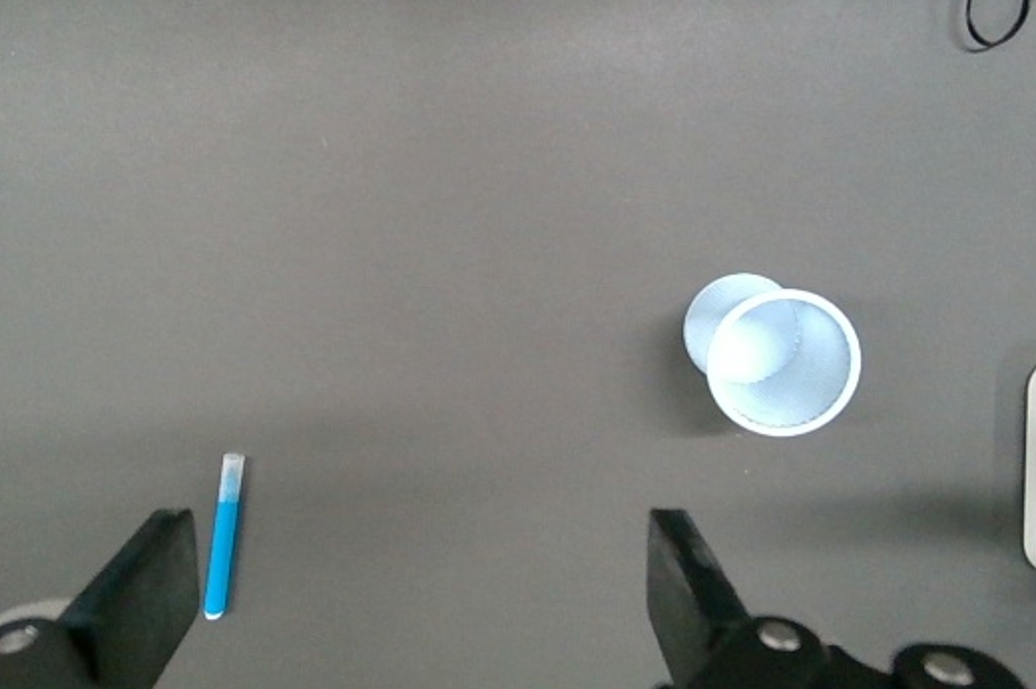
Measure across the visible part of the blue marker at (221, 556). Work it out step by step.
Real size ≈ 13.1 cm
Opposite edges: (214, 617), (235, 455)
Size in pixels = √((235 - 214)² + (617 - 455)²) = 163 px
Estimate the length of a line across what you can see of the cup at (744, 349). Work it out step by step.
Real size ≈ 11.8 cm
Opposite edges: (683, 328), (855, 387)
Size in pixels = √((855 - 683)² + (387 - 328)²) = 182 px
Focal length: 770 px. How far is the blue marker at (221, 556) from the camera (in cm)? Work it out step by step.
Depth = focal length · real size / size in pixels = 770 · 13.1 / 163 = 61.9 cm
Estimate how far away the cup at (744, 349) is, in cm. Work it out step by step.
Depth = focal length · real size / size in pixels = 770 · 11.8 / 182 = 49.9 cm
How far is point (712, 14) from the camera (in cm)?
52.9
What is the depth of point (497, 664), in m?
0.596
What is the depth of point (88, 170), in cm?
56.9
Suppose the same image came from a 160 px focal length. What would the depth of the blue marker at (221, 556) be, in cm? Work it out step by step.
Depth = focal length · real size / size in pixels = 160 · 13.1 / 163 = 12.9 cm
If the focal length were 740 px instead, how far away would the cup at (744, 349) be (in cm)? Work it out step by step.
Depth = focal length · real size / size in pixels = 740 · 11.8 / 182 = 48.0 cm
